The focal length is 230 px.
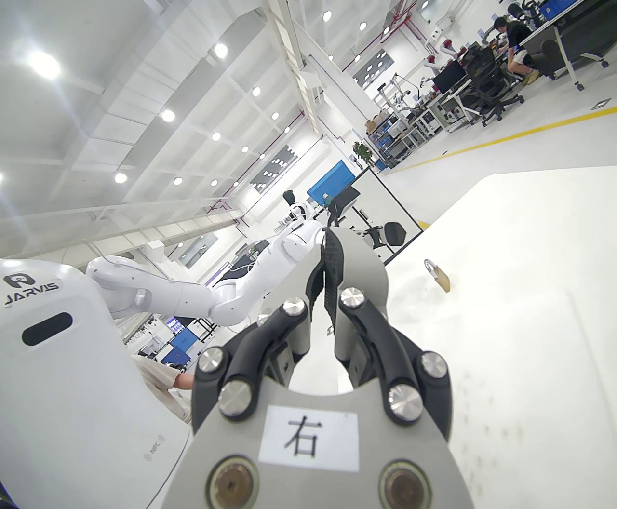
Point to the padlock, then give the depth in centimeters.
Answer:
[437, 274], 41.1 centimeters

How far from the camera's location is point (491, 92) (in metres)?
3.07

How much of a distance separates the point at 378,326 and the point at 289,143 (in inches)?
244.42

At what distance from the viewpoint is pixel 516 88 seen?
3338 millimetres

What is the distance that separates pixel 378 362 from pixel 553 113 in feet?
10.96

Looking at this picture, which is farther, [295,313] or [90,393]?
[90,393]

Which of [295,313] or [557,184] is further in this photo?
[557,184]

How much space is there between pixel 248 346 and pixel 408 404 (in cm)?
4.7

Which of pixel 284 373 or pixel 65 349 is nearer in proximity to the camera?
pixel 284 373

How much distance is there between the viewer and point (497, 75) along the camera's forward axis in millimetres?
3036

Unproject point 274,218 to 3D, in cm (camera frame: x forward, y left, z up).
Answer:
(547.9, 76.7, 53.8)

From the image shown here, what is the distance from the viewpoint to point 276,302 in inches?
3.70

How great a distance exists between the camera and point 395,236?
1.423 ft

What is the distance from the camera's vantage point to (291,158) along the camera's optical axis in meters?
5.76

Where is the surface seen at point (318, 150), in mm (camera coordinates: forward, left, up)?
(5565, -271, 2178)

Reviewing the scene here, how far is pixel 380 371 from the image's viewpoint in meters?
0.07

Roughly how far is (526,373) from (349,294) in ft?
0.88

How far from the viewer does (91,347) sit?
0.33 metres
